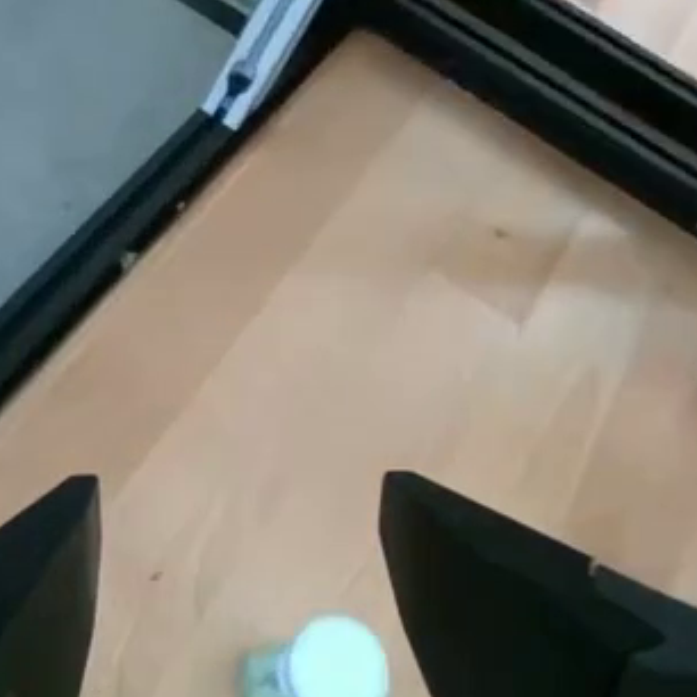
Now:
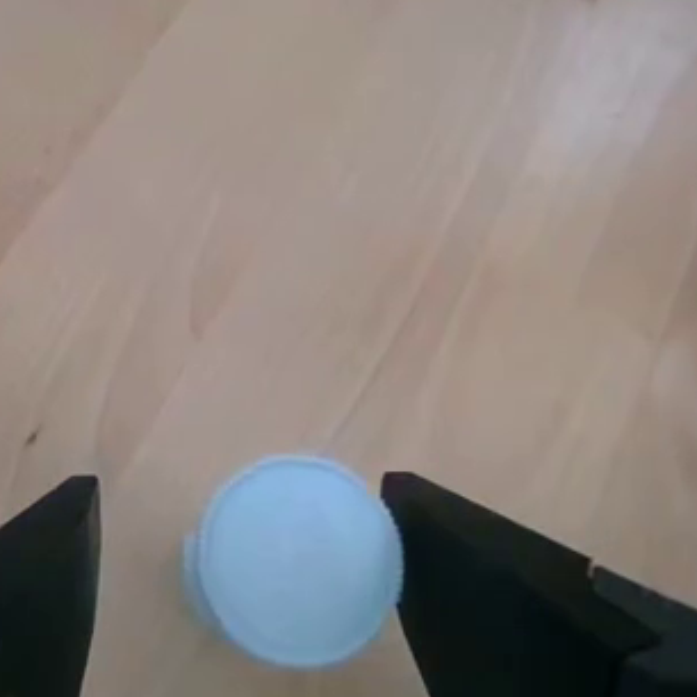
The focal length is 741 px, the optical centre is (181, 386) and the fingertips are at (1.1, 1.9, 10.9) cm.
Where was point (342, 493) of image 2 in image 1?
[369, 640]
